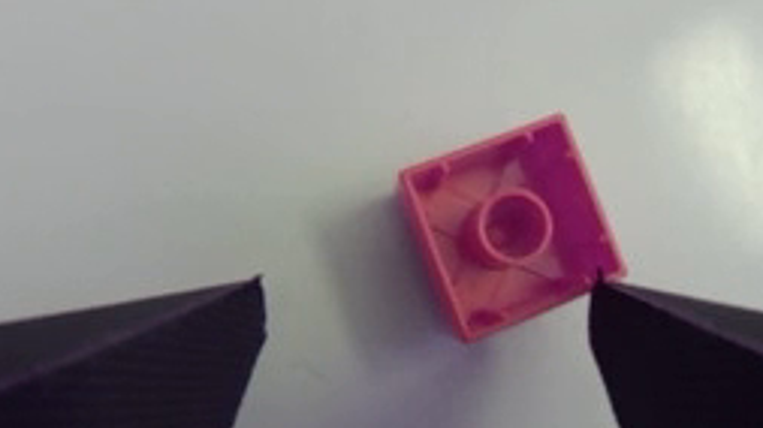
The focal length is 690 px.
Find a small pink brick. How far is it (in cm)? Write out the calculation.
Location: (502, 209)
Edges: (476, 146), (542, 308)
Size in pixels = sqrt((542 - 476)^2 + (308 - 146)^2) = 175 px
Physical size: about 3.1 cm
Distance = focal length * physical size / size in pixels = 690 * 3.1 / 175 = 12.2 cm
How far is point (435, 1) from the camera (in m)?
0.15
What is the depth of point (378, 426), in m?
0.12
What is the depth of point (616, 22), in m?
0.15
